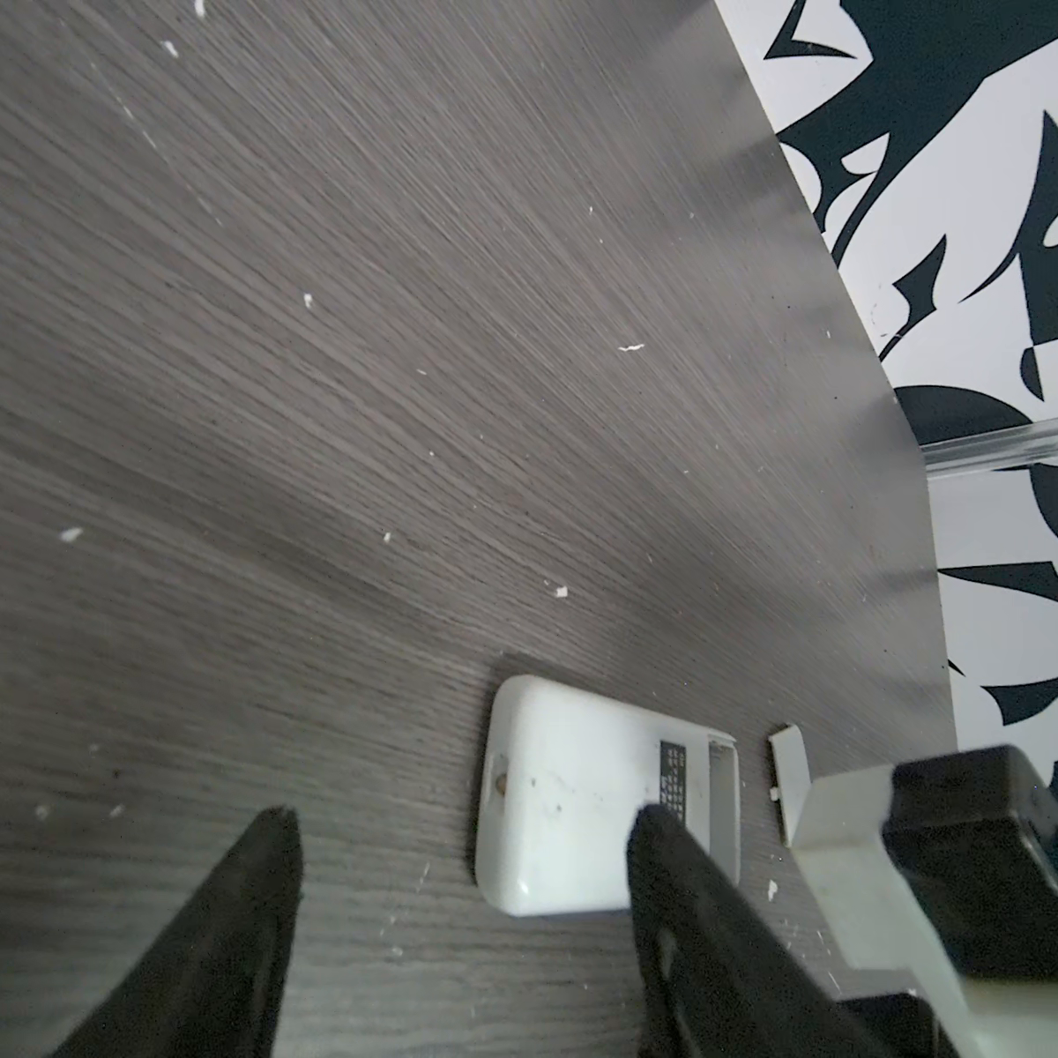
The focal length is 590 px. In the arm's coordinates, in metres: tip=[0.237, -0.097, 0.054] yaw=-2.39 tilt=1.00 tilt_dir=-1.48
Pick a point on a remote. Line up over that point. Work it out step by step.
Remote: at (580, 795)
Where the gripper would land: (304, 804)
Gap right in the image ≈ 0.077 m
Gap up in the image ≈ -0.006 m
Image right, in the arm's axes = (cos(yaw), sin(yaw)) = (cos(-2.39), sin(-2.39)) = (-0.731, -0.683)
Image up, in the arm's axes = (-sin(yaw), cos(yaw)) = (0.683, -0.731)
Move = gap right × image right + gap up × image up = 0.077 × (-0.731, -0.683) + (-0.006) × (0.683, -0.731) = (-0.060, -0.048) m
Goal = tip + move = (0.237, -0.097) + (-0.060, -0.048) = (0.177, -0.145) m
Distance to move = √((-0.060)² + (-0.048)²) = 0.077 m
Lined up to begin with (within 0.02 m)? 0.077 ≥ 0.02, so no
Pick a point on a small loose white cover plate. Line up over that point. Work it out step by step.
Small loose white cover plate: at (787, 778)
Where the gripper would land: (304, 804)
Gap right in the image ≈ 0.266 m
Gap up in the image ≈ -0.023 m, ignoring height (the point only appears above the landing spot because of the viewpoint)
Image right, in the arm's axes = (cos(yaw), sin(yaw)) = (cos(-2.39), sin(-2.39)) = (-0.731, -0.683)
Image up, in the arm's axes = (-sin(yaw), cos(yaw)) = (0.683, -0.731)
Move = gap right × image right + gap up × image up = 0.266 × (-0.731, -0.683) + (-0.023) × (0.683, -0.731) = (-0.210, -0.165) m
Goal = tip + move = (0.237, -0.097) + (-0.210, -0.165) = (0.027, -0.262) m
Distance to move = √((-0.210)² + (-0.165)²) = 0.267 m
Lined up to begin with (within 0.02 m)? 0.267 ≥ 0.02, so no
